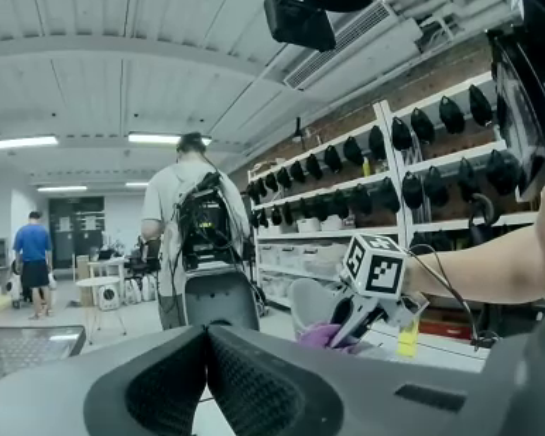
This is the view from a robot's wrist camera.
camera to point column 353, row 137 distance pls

roughly 191.9 centimeters

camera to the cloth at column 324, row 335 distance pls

roughly 34.3 centimeters

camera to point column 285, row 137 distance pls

roughly 355.9 centimeters

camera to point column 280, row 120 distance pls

roughly 358.7 centimeters

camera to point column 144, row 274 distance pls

roughly 404.4 centimeters

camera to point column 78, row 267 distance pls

roughly 245.4 centimeters

